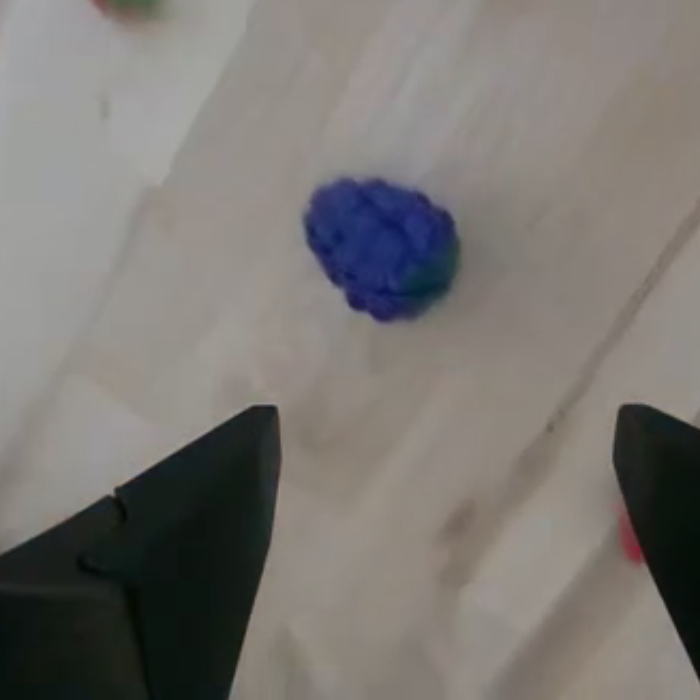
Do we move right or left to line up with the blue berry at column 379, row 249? left
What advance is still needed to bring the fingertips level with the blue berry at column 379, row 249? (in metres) 0.137
